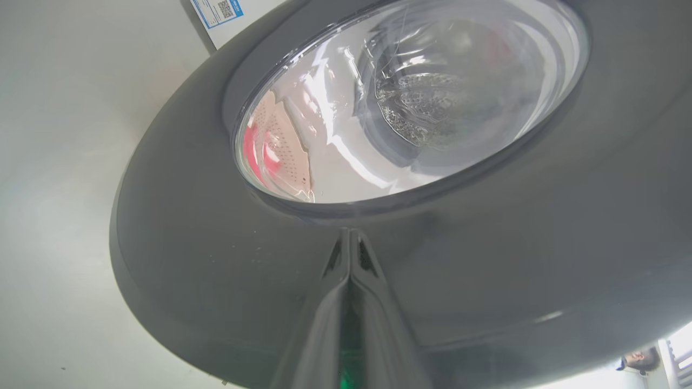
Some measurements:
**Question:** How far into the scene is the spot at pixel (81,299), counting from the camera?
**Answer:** 368 mm.

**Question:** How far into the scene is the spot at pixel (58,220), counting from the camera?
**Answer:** 340 mm.

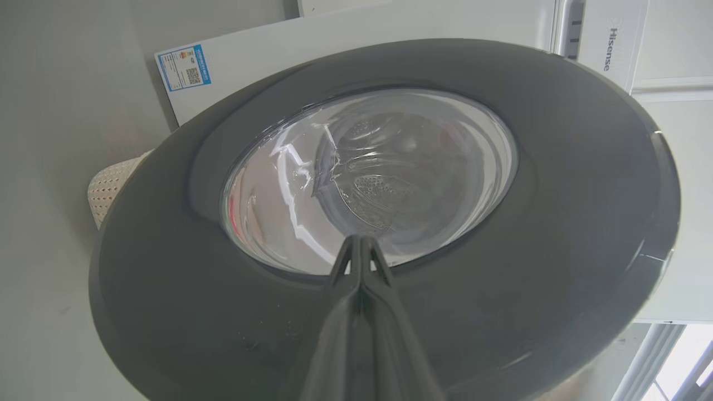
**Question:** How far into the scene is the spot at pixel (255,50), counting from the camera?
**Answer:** 443 mm.

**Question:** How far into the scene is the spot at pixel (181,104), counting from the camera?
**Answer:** 500 mm.

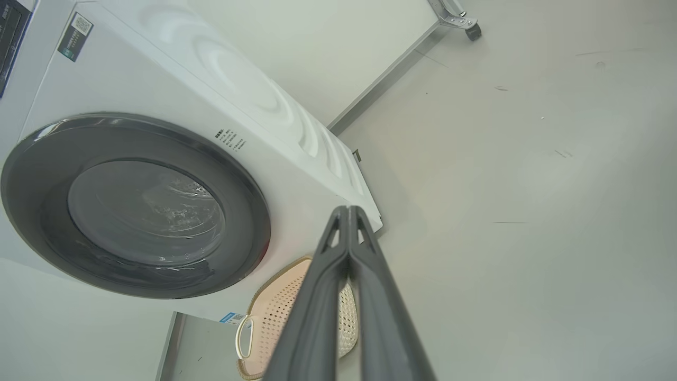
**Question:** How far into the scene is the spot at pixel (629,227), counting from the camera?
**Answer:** 357 mm.

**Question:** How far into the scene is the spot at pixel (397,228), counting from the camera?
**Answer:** 680 mm.

